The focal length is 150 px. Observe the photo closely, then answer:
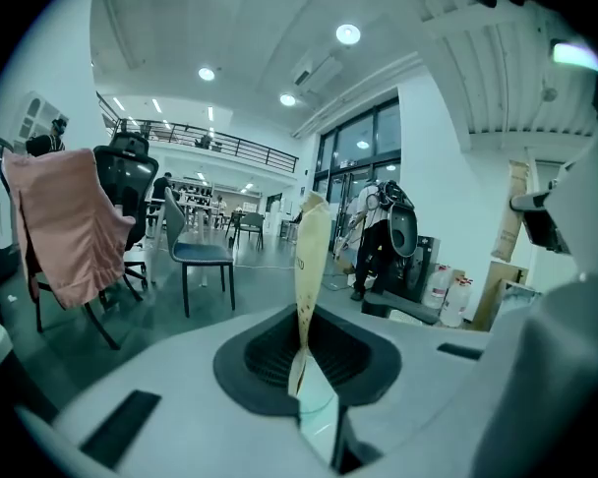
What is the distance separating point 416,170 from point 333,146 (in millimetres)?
3319

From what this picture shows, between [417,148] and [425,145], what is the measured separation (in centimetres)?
16.3

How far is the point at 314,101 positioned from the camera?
163.13 inches

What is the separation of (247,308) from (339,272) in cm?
172.7

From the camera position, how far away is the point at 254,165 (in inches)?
199.91

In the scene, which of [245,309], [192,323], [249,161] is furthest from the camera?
[249,161]

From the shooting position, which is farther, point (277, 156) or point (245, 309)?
point (277, 156)

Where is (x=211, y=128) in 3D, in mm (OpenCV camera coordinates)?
(-3395, -4275, 4418)

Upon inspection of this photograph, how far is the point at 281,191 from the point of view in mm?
6624

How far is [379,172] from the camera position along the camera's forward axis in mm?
3218

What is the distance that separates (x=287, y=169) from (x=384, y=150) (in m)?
3.928

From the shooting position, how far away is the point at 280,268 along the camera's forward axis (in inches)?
87.99

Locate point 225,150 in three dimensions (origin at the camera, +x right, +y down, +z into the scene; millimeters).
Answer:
(-2786, -3323, 4761)

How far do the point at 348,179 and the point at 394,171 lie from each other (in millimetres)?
1359

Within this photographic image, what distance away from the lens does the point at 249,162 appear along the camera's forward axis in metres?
4.957

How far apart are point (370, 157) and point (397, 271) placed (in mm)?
3011

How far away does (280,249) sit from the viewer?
3.655 metres

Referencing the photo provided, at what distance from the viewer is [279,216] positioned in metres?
5.898

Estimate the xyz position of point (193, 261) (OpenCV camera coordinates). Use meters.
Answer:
(-0.627, 0.136, 0.771)

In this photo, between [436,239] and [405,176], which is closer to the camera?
[436,239]

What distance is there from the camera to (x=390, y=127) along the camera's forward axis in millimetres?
2836

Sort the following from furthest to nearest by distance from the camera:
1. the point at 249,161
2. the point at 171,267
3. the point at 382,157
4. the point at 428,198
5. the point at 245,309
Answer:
the point at 249,161
the point at 382,157
the point at 428,198
the point at 171,267
the point at 245,309

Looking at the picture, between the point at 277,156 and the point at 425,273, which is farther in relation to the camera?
the point at 277,156
